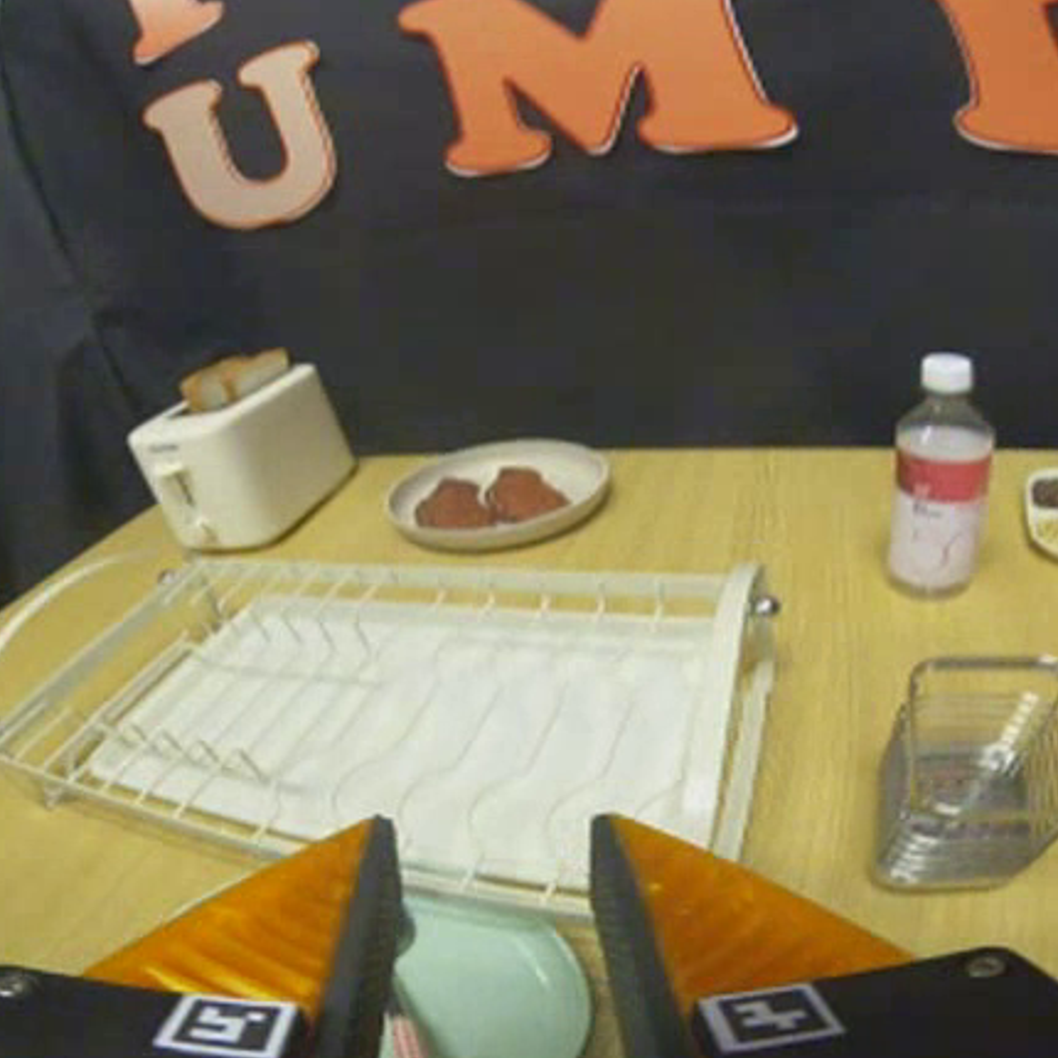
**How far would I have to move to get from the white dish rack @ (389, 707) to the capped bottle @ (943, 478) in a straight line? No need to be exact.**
Roughly 38 centimetres.

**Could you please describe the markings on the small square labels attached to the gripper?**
They have blocky black-and-white patterns, like printed marker tags.

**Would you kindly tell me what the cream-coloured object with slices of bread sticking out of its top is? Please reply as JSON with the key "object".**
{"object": "toaster"}

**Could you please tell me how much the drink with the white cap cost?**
I'm afraid I can't tell its price from the photo.

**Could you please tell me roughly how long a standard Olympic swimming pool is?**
A standard Olympic swimming pool is 50 metres long.

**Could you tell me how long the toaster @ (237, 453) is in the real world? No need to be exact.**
I make the toaster @ (237, 453) about 20 centimetres.

